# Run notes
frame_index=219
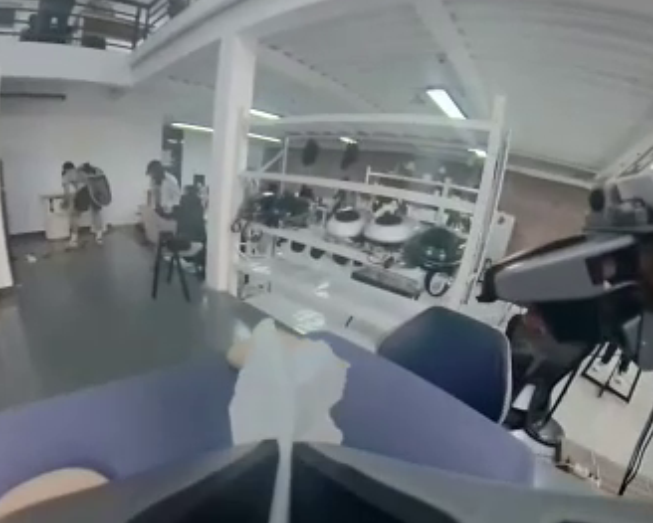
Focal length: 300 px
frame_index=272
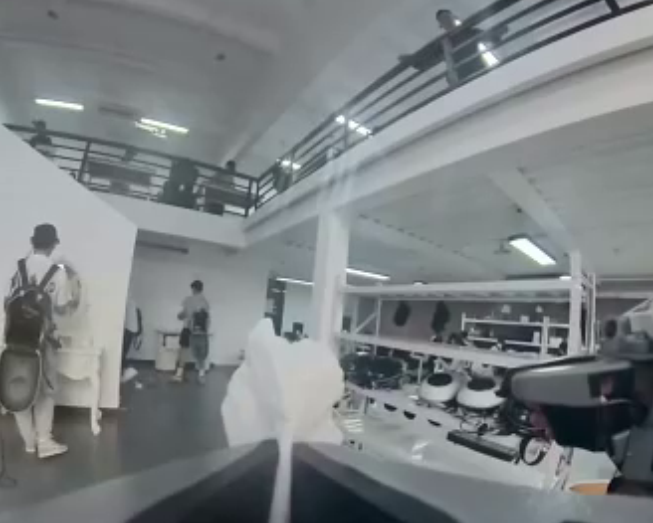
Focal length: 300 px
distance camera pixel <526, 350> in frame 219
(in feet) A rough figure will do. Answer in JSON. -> {"estimate_ft": 5}
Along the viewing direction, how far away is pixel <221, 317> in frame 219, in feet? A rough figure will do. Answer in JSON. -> {"estimate_ft": 8}
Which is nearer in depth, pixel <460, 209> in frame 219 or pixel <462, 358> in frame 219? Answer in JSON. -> {"estimate": "pixel <462, 358> in frame 219"}
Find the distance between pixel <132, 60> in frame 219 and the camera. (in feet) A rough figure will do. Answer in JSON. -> {"estimate_ft": 11}
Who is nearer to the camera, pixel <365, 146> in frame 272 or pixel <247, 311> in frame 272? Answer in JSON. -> {"estimate": "pixel <365, 146> in frame 272"}
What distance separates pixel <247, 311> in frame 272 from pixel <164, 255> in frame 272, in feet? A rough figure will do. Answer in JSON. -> {"estimate_ft": 7}
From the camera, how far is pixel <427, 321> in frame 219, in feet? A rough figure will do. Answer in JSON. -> {"estimate_ft": 3}
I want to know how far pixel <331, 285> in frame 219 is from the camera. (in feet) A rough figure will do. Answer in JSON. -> {"estimate_ft": 9}
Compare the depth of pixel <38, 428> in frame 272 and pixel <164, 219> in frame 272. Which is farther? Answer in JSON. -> {"estimate": "pixel <164, 219> in frame 272"}
